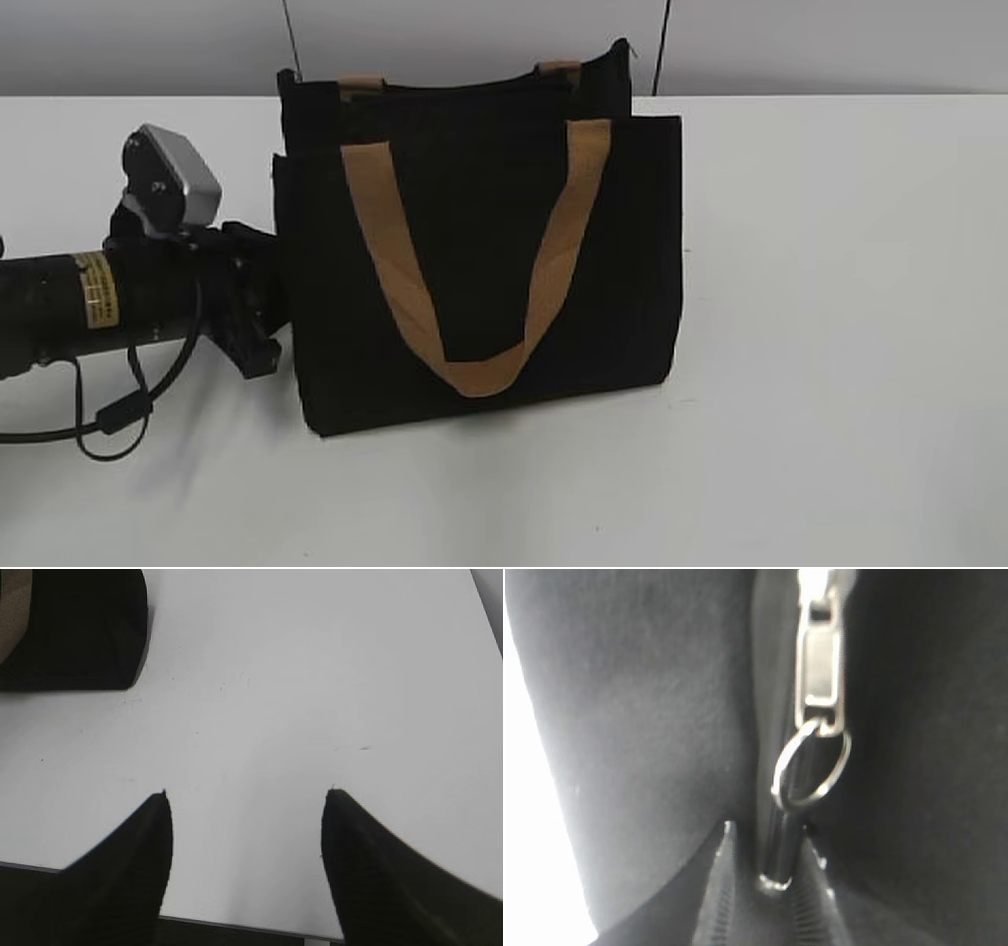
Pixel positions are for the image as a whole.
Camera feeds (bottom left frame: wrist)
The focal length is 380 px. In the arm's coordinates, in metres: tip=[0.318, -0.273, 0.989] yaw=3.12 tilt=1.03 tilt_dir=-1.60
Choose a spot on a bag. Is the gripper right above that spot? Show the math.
Bag: pixel (78, 631)
Spot straight below the gripper: (243, 936)
Gap right in the picture ≈ -0.155 m
Gap up in the picture ≈ 0.251 m
Picture right, in the arm's axes = (cos(yaw), sin(yaw)) = (cos(3.12), sin(3.12)) = (-1.000, 0.022)
Picture up, in the arm's axes = (-sin(yaw), cos(yaw)) = (-0.022, -1.000)
Move = gap right · picture right + gap up · picture up = -0.155 · (-1.000, 0.022) + 0.251 · (-0.022, -1.000) = (0.149, -0.254) m
New position = tip + move = (0.318, -0.273) + (0.149, -0.254) = (0.467, -0.527) m
Length of the move = √(0.149² + (-0.254)²) = 0.294 m
Lined up (within 0.02 m)? 0.294 ≥ 0.02, so no
